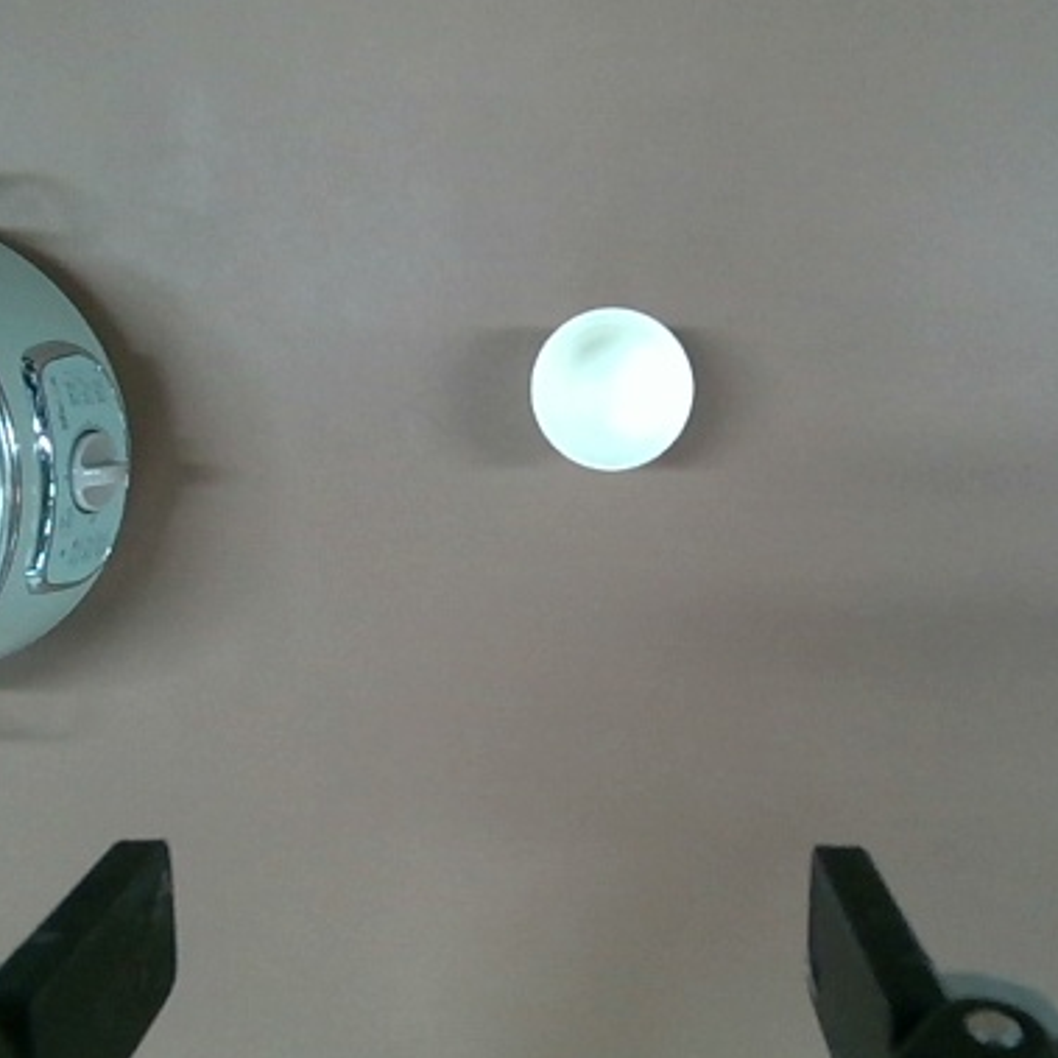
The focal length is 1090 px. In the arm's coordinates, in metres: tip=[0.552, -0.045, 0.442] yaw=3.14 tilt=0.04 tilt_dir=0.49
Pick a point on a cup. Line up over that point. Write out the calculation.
Cup: at (615, 389)
Going straight down, the gripper lands at: (567, 521)
Gap right in the image ~ 0.027 m
Gap up in the image ~ 0.074 m
Image right, in the arm's axes = (cos(yaw), sin(yaw)) = (cos(3.14), sin(3.14)) = (-1.000, 0.002)
Image up, in the arm's axes = (-sin(yaw), cos(yaw)) = (-0.002, -1.000)
Move = gap right * image right + gap up * image up = 0.027 * (-1.000, 0.002) + 0.074 * (-0.002, -1.000) = (-0.027, -0.074) m
New position = tip + move = (0.552, -0.045) + (-0.027, -0.074) = (0.525, -0.119) m
Length of the move = sqrt((-0.027)**2 + (-0.074)**2) = 0.079 m
Already lined up (within 0.02 m)? 0.079 >= 0.02, so no
